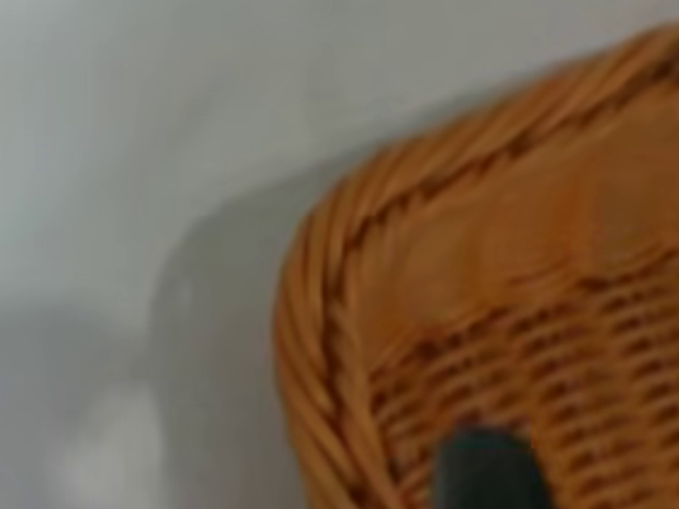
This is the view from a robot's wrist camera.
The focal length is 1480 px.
what is distance of pixel <314, 488> to the camera
Report lengths in inches. Answer in a sentence. The camera is 9.9 inches from pixel <314, 488>.
Identify the one closer to the camera: pixel <18, 39> or pixel <326, 355>. Answer in a sentence. Pixel <326, 355> is nearer the lens.
Which sits in front relative to the camera, pixel <527, 98> or pixel <372, 95>? Answer in a sentence. Pixel <527, 98> is the nearer one.
how far away is pixel <314, 488> from pixel <624, 202>
Report lengths in inches. Tell me briefly. Approximately 4.5 inches.
what's the real distance pixel <527, 98> to pixel <326, 355>
Report lengths in inches. Tell me briefly. Looks like 2.4 inches.
Estimate how far from the lens pixel <217, 500> is. Report lengths in inches. Tell me briefly. 13.3 inches or so.
